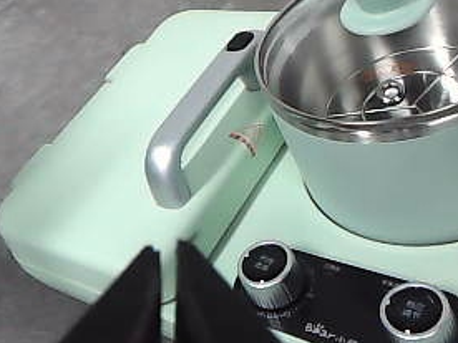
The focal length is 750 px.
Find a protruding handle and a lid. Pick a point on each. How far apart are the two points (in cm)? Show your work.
Protruding handle: at (163, 171), depth ≈ 44.9 cm
Lid: at (419, 38), depth ≈ 40.5 cm
Difference in the image plane ≈ 15.8 cm
Depth difference = 44.9 - 40.5 = 4.4 cm
Total distance = sqrt(difference in the image plane^2 + depth difference^2) = sqrt(15.8^2 + 4.4^2) = 16.4 cm
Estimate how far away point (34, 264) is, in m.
0.52
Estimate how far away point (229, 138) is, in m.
0.49
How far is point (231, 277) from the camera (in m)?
0.44
